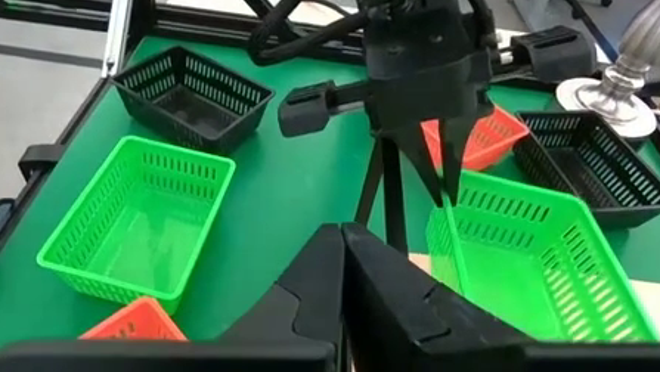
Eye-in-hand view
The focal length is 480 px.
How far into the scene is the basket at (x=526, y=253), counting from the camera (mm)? 451
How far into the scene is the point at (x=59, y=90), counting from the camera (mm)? 1986
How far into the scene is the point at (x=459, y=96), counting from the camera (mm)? 242
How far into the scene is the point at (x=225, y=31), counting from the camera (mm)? 700
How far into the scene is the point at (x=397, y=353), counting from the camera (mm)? 67
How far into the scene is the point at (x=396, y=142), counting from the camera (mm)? 306
